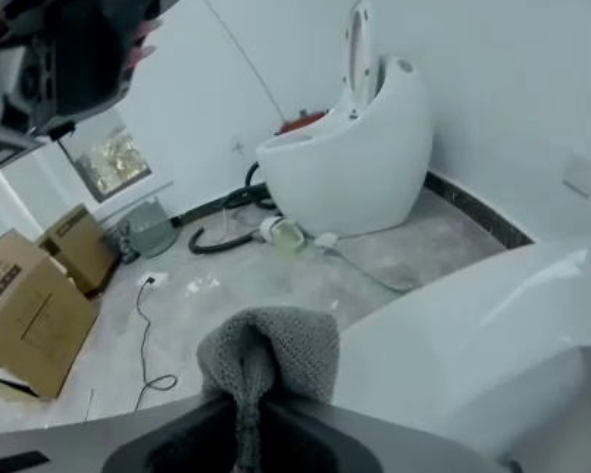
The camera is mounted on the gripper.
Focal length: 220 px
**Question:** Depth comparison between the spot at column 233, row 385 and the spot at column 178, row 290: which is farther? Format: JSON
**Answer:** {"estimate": "spot at column 178, row 290"}

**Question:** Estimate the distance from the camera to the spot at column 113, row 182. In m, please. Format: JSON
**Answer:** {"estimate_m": 1.604}

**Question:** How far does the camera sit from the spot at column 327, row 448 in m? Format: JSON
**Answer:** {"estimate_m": 0.050}

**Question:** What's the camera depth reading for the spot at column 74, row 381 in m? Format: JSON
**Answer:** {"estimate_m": 0.553}

